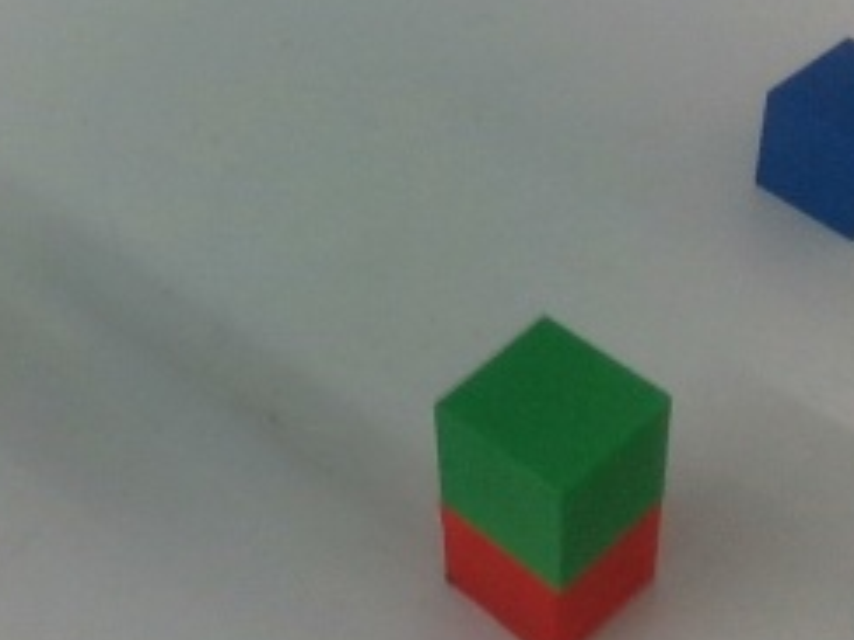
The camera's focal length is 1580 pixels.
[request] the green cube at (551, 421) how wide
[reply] about 7.1 cm
